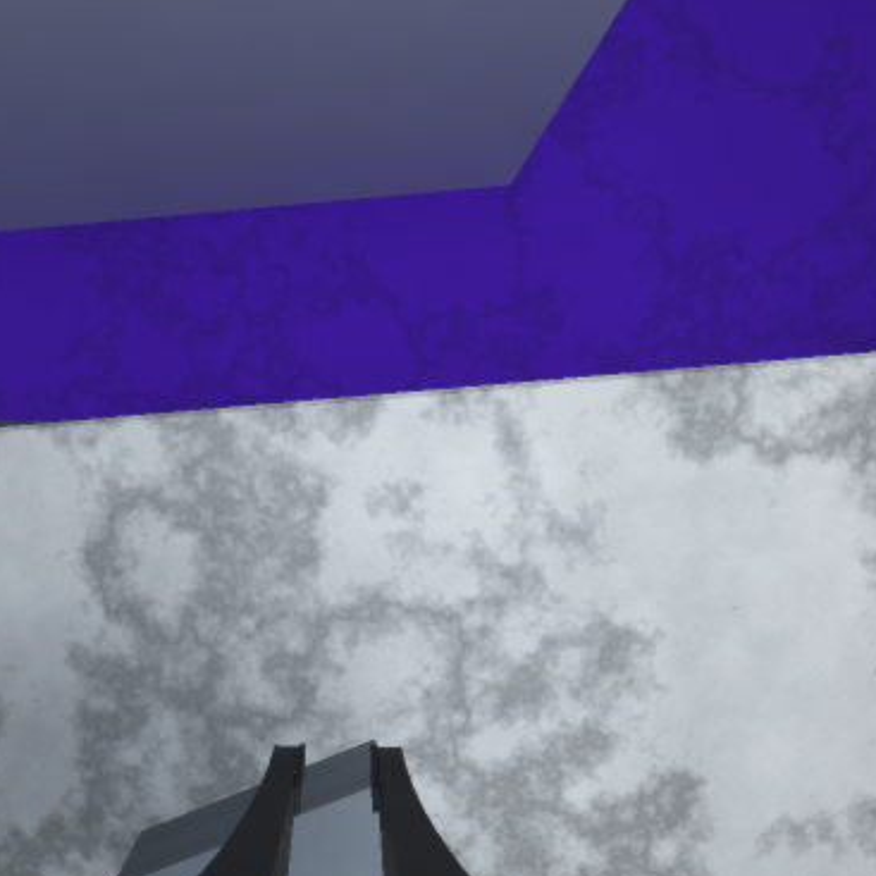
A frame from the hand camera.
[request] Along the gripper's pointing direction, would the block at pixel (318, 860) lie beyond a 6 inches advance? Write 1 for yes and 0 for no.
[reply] 0
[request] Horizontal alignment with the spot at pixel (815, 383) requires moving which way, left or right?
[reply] Looks like right.
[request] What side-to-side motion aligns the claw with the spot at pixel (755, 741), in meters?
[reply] 0.157 meters to the right, approximately.
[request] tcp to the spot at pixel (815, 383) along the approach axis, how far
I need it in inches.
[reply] Looks like 4.2 inches.
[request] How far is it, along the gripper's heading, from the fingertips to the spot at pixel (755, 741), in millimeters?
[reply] The spot at pixel (755, 741): 101 millimeters.
